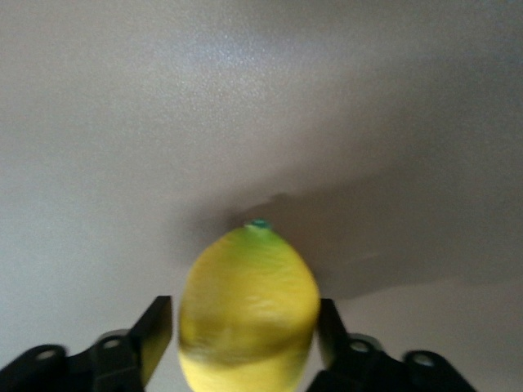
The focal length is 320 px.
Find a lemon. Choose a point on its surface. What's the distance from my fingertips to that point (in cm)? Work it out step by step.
Where the fingertips would meet: pixel (244, 319), depth: about 16.4 cm
Lemon: pixel (249, 306), depth: about 12.0 cm
Ahead = object depth - fingertip depth = 12.0 - 16.4 = -4.4 cm
Right of the fingertips: about 0.5 cm
Down from the fingertips: about -2.2 cm
Total distance = sqrt(ahead^2 + right^2 + down^2) = sqrt((-4.4)^2 + 0.5^2 + (-2.2)^2) = 4.9 cm
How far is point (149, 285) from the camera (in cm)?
19.5
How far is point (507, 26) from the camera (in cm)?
10.4
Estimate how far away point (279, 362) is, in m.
0.119
